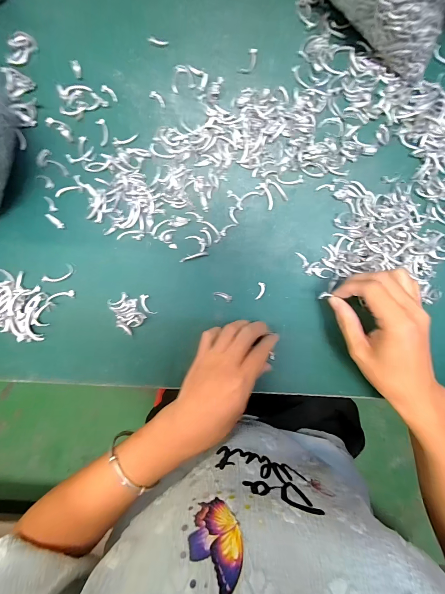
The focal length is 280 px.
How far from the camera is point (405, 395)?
0.772 ft

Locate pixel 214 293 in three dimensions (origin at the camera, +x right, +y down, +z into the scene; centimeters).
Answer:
(-0.8, -0.4, 30.3)

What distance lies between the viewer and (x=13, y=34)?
1.010 feet

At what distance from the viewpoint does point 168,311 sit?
1.004 feet

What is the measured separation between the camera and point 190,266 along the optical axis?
12.08 inches

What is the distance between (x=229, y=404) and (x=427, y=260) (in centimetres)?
27.0

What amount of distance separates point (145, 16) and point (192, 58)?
77mm

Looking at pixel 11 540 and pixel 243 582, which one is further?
pixel 11 540

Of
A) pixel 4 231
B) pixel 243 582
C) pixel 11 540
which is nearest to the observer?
pixel 243 582

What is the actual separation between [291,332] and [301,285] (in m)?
0.05

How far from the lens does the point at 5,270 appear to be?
29.7 centimetres

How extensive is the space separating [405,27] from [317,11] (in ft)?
0.36

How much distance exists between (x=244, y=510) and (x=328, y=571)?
0.200 ft

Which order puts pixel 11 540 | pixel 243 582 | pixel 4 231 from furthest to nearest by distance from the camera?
pixel 4 231 → pixel 11 540 → pixel 243 582

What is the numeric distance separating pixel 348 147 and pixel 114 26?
1.000ft

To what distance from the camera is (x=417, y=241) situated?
0.32 m

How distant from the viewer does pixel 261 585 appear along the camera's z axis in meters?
0.17

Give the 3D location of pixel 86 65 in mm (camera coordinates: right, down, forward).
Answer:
(-153, -260, 314)

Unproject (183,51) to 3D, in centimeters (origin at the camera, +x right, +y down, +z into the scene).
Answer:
(-4.5, -28.0, 31.8)

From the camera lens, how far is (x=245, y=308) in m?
0.31

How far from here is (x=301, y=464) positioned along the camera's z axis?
29.5 cm

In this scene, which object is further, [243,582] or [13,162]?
[13,162]

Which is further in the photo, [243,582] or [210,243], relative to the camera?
[210,243]
